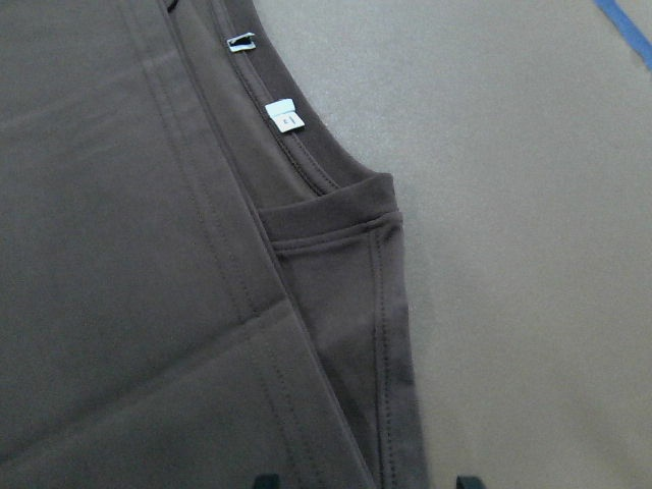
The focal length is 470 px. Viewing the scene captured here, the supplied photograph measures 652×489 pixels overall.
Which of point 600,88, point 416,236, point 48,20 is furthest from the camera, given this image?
point 48,20

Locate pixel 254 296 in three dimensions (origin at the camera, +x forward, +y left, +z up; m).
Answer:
(0.189, 0.029, -0.022)

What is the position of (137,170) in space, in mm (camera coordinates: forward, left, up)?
(217, 88, 33)

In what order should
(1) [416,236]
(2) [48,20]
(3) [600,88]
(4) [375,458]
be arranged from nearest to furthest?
(4) [375,458], (1) [416,236], (3) [600,88], (2) [48,20]

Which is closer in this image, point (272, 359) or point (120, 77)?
point (272, 359)

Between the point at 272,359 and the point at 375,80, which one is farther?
the point at 375,80

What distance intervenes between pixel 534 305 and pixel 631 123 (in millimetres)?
102

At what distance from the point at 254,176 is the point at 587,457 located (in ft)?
0.550

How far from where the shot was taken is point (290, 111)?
0.736 ft

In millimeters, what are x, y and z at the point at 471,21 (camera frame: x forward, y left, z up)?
(245, -75, 115)

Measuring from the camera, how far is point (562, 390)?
0.552ft

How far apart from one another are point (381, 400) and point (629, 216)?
12.7cm

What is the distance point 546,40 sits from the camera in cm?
23.6

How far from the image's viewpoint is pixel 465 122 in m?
0.219

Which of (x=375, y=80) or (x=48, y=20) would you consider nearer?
(x=375, y=80)

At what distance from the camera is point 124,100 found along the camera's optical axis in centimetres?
23.5

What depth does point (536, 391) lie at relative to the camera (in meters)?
0.168

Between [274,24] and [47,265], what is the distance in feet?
0.540

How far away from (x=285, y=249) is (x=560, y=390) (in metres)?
0.116

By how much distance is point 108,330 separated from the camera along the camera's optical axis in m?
0.187

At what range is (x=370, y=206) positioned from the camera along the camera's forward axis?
198 mm

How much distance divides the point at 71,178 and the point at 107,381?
9.8 centimetres

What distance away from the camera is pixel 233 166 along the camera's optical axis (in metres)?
0.216
